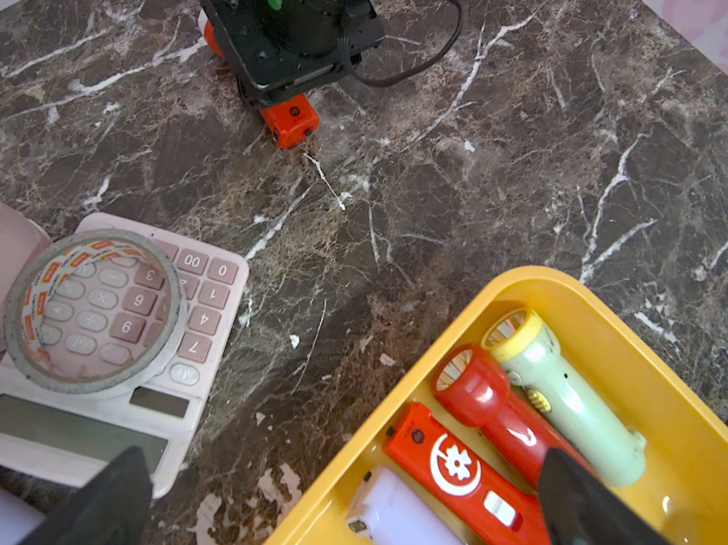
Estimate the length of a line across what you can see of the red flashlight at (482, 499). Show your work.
Actual size: about 3.4 cm
Opposite edges: (462, 520), (504, 478)
Size in pixels = sqrt((504 - 462)^2 + (520 - 478)^2) = 59 px
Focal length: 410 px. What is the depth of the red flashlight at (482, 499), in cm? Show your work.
Depth = focal length * actual size / size in pixels = 410 * 3.4 / 59 = 23.6 cm
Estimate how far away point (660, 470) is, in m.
0.28
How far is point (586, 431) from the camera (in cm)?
26.3
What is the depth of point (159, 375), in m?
0.25
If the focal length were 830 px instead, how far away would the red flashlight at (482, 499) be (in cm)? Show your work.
Depth = focal length * actual size / size in pixels = 830 * 3.4 / 59 = 47.8 cm
